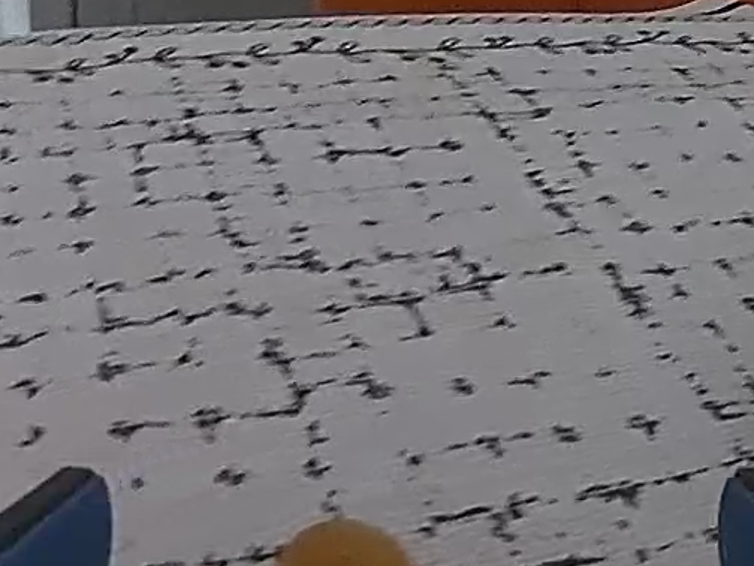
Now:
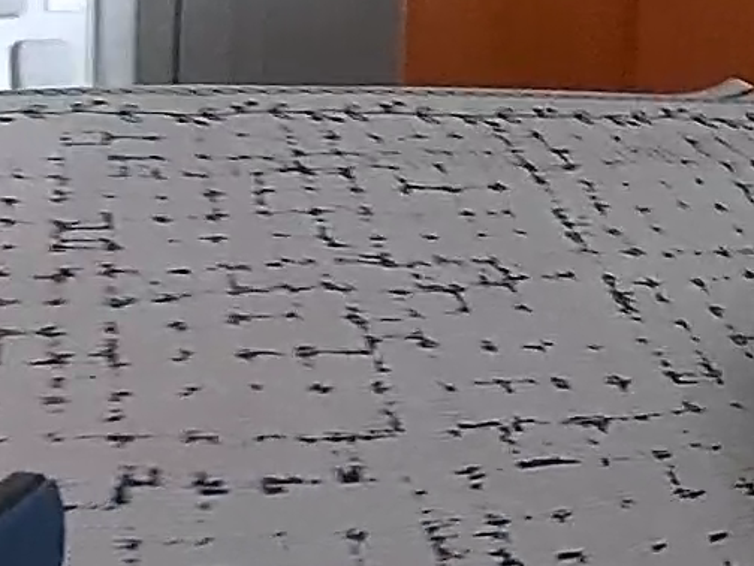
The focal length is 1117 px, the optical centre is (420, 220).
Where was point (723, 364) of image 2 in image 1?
out of view
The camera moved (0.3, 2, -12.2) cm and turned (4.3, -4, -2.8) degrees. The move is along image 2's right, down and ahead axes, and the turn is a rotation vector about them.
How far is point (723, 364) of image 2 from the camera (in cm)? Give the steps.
Match in image 1: out of view, so can't triangulate
Estimated depth ≈ 42.2 cm
